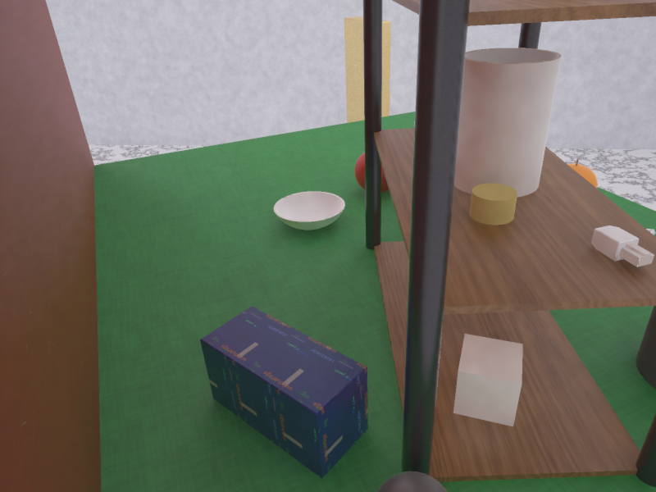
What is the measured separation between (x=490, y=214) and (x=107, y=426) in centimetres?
37.5

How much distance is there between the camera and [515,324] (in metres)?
0.527

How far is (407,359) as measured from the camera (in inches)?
12.28

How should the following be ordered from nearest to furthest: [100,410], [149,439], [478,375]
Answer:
1. [478,375]
2. [149,439]
3. [100,410]

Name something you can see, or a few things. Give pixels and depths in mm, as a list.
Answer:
- bowl (309, 209): 797 mm
- cube (489, 380): 398 mm
- plug (620, 246): 325 mm
- box (288, 387): 373 mm

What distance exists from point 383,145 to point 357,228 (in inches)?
8.06

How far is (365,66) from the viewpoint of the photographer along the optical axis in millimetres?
573

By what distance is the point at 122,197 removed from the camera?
0.894 metres

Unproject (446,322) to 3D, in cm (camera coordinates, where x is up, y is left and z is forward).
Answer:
(-8.3, -12.8, 53.5)

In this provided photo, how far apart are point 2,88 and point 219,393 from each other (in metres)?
0.308

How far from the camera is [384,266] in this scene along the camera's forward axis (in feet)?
2.092

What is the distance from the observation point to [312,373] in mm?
385

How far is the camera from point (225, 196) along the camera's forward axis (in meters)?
0.875

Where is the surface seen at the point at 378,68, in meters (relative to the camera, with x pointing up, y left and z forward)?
(0.204, -0.058, 0.571)

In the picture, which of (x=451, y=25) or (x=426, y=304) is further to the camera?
(x=426, y=304)

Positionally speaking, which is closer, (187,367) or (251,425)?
(251,425)

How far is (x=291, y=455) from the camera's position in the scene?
15.88 inches

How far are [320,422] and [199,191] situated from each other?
631 mm
